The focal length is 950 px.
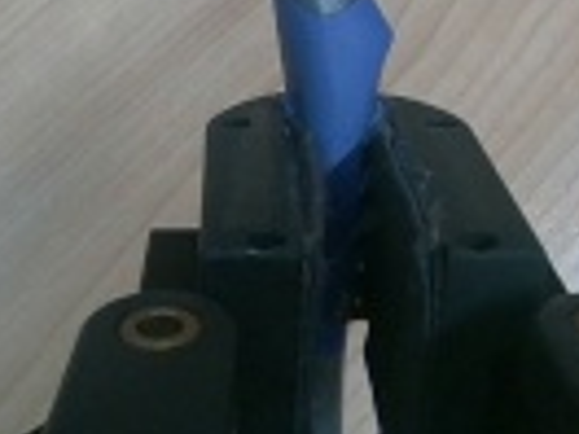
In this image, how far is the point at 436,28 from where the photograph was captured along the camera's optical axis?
8.80 inches

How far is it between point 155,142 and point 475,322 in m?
0.145

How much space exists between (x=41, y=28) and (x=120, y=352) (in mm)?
164

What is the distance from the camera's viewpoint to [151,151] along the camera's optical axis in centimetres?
21.4

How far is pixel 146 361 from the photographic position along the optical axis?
0.069 m

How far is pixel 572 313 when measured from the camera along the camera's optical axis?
3.01 inches

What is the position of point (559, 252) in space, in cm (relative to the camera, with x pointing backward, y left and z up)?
(-21.7, -6.0, -0.8)

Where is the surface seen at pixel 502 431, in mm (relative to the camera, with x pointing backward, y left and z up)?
(-82, -18, -18)

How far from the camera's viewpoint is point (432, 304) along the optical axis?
7.9 centimetres

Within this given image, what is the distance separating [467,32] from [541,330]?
160 millimetres

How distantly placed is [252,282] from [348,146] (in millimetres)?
25

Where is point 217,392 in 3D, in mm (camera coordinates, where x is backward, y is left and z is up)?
(-66, 5, -12)

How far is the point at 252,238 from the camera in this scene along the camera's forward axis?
3.20 inches

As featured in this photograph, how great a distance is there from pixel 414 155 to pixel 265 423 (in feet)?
0.100

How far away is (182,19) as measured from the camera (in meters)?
0.220

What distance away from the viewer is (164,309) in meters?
0.074

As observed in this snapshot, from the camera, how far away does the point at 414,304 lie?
8.2 centimetres
